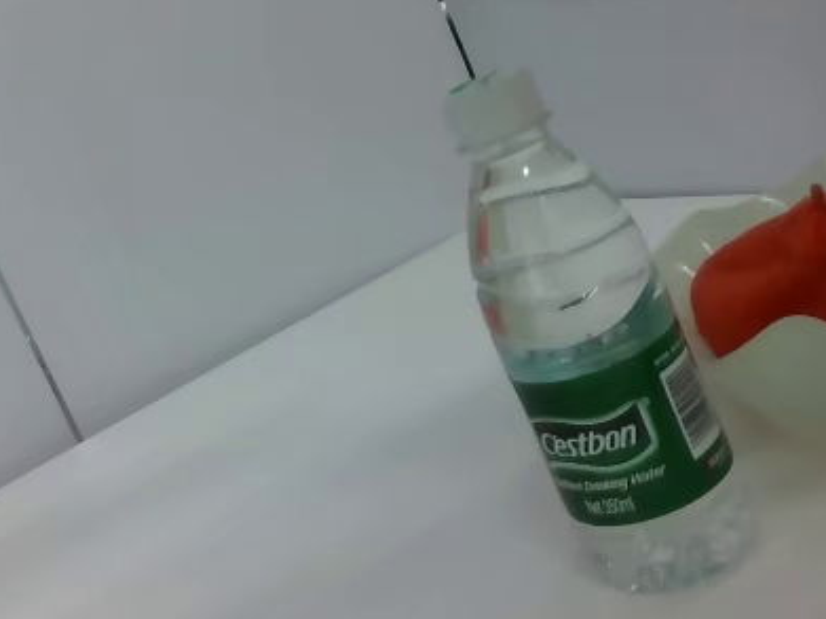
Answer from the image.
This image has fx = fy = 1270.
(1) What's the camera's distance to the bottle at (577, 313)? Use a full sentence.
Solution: The distance between the camera and the bottle at (577, 313) comes out to 16.0 inches.
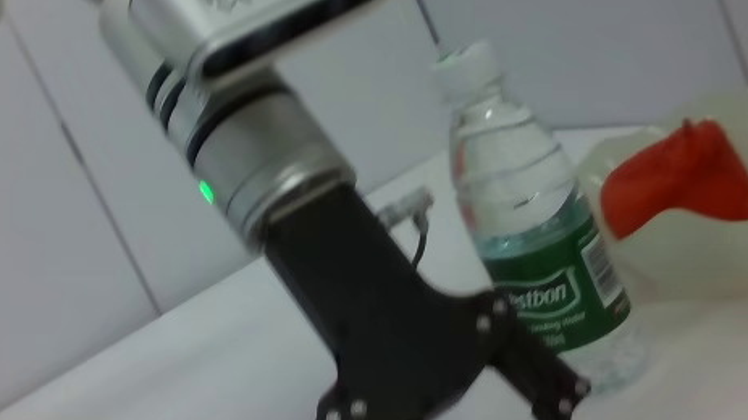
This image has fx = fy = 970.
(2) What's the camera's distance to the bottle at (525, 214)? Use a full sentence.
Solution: The distance between the camera and the bottle at (525, 214) comes out to 18.2 inches.
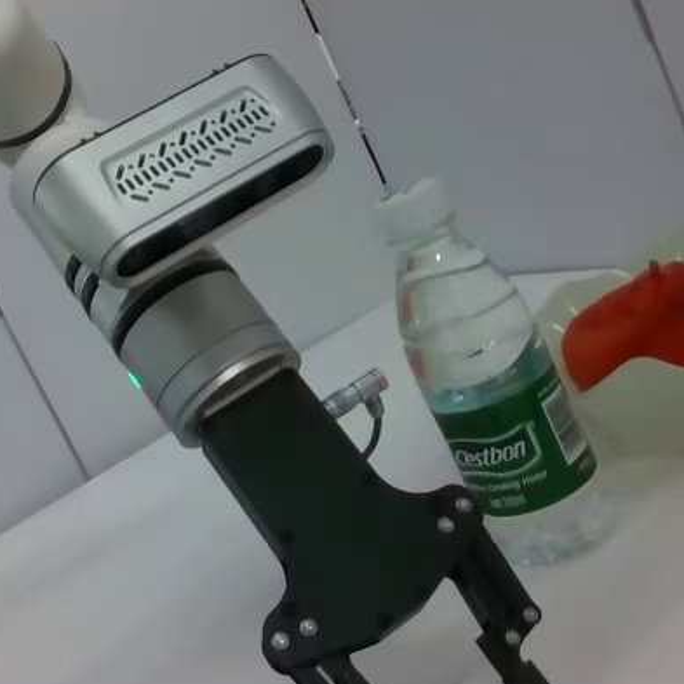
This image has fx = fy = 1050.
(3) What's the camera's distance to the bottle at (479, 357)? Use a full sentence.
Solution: The distance between the camera and the bottle at (479, 357) comes out to 18.0 inches.
